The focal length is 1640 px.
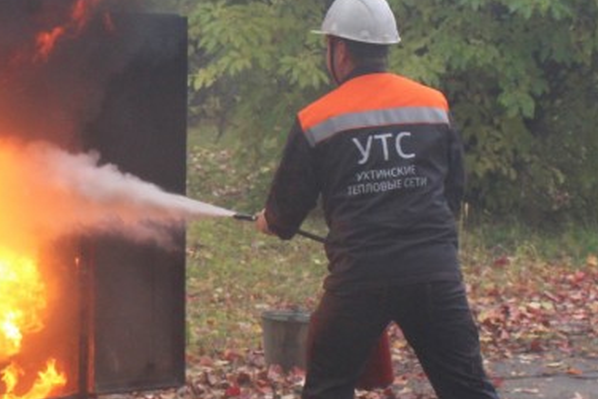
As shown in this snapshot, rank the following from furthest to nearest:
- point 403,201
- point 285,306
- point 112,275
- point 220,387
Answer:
1. point 285,306
2. point 220,387
3. point 112,275
4. point 403,201

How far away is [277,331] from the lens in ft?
30.6

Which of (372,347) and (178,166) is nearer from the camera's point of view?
(372,347)

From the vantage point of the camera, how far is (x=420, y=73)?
1499 centimetres

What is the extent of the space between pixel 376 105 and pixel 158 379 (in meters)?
2.21

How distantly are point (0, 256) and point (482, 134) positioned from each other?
9.80m

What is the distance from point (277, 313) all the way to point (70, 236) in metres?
2.51

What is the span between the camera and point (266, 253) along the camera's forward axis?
48.4 ft

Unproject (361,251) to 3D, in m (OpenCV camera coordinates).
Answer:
(0.23, 0.19, 6.02)

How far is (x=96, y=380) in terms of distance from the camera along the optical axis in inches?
294

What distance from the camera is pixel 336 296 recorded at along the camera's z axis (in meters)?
6.10

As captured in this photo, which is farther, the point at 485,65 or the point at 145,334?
the point at 485,65

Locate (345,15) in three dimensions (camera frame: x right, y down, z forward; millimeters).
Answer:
(176, -691, 6162)

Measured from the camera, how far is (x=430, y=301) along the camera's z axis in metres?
6.01

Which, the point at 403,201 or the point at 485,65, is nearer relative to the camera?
the point at 403,201

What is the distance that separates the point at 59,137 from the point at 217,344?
3.62 m

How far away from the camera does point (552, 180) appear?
1679 cm

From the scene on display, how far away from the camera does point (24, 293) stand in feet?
23.1

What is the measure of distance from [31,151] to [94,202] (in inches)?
15.5

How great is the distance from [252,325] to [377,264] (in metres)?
5.24

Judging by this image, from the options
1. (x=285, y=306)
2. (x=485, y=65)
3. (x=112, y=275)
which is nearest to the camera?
(x=112, y=275)

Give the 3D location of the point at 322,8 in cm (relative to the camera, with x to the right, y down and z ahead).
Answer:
(22, -183, 1581)

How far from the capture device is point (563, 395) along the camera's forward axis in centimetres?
909
